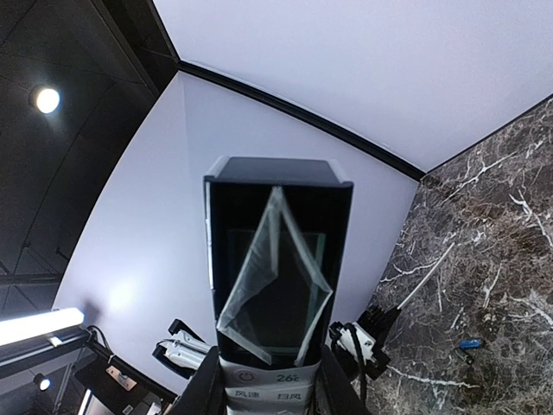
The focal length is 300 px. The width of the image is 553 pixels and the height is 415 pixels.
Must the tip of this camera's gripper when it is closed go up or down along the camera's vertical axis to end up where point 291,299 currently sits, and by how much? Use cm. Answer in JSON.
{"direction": "up", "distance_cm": 3.1}

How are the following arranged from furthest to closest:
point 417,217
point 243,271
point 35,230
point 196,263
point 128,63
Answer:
1. point 35,230
2. point 128,63
3. point 196,263
4. point 417,217
5. point 243,271

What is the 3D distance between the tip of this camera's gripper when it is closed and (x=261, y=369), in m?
0.02

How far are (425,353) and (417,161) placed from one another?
61.7 centimetres

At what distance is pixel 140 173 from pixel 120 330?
52.7 cm

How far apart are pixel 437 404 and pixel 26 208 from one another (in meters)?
3.51

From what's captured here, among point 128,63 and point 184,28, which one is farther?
point 128,63

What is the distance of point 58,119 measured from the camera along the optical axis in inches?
95.59

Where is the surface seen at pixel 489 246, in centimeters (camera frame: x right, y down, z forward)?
(35.4, 6.1, 38.1)

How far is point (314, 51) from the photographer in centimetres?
63.2

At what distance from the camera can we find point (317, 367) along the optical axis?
0.243 feet

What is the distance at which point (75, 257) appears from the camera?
0.88 m

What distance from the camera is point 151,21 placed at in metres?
2.53

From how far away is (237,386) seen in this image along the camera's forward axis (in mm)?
76

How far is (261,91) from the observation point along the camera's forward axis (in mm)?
944

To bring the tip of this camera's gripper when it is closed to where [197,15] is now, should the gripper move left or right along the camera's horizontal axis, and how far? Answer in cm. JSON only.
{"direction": "left", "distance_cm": 19.4}

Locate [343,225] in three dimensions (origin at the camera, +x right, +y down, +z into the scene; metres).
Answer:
(0.016, 0.004, 0.062)

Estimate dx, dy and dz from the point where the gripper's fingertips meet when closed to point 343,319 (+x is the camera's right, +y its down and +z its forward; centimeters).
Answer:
(22.4, 27.9, 73.2)

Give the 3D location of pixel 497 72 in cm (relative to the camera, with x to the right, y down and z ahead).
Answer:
(41.3, -24.5, 38.4)

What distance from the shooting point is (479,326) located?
318 mm

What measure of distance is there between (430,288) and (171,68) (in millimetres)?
3506

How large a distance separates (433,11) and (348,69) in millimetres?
281

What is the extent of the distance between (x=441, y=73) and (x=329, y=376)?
2.003 feet

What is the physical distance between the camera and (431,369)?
367 millimetres

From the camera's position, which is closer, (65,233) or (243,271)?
(243,271)

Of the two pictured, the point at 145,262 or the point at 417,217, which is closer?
the point at 417,217

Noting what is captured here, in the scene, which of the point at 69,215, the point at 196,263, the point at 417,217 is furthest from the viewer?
the point at 69,215
